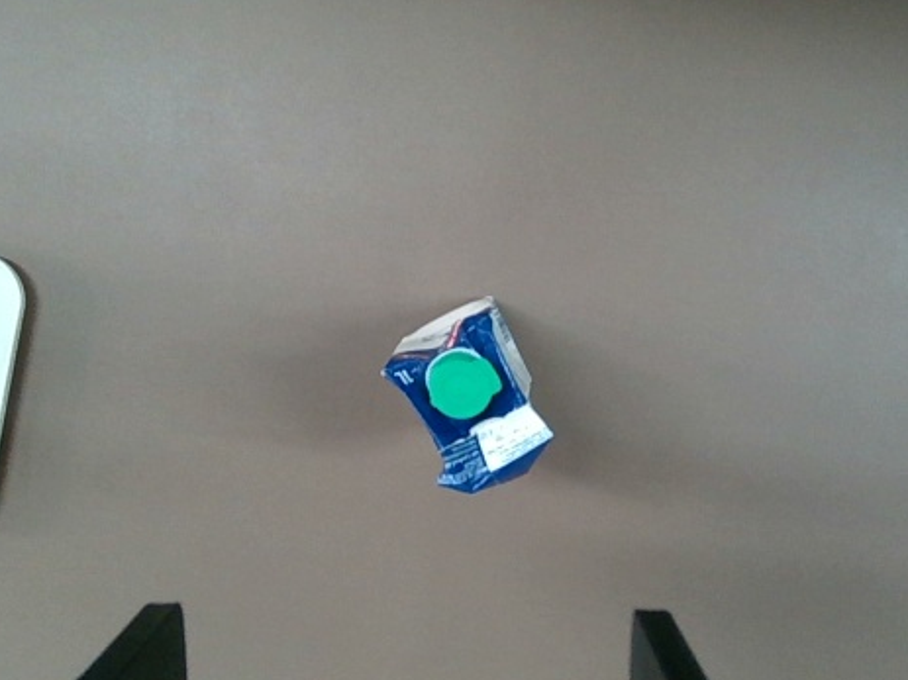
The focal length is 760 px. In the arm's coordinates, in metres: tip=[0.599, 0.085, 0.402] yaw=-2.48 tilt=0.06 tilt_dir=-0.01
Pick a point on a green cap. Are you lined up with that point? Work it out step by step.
Green cap: at (463, 383)
Where the gripper would land: (461, 437)
Error right in the image ≈ 0.002 m
Error up in the image ≈ 0.028 m
Image right, in the arm's axes = (cos(yaw), sin(yaw)) = (cos(-2.48), sin(-2.48)) = (-0.789, -0.614)
Image up, in the arm's axes = (-sin(yaw), cos(yaw)) = (0.614, -0.789)
Move = error right × image right + error up × image up = 0.002 × (-0.789, -0.614) + 0.028 × (0.614, -0.789) = (0.016, -0.023) m
New position = tip + move = (0.599, 0.085) + (0.016, -0.023) = (0.615, 0.062) m
Distance to move = √(0.016² + (-0.023)²) = 0.028 m
Lined up (within 0.02 m)? 0.028 ≥ 0.02, so no
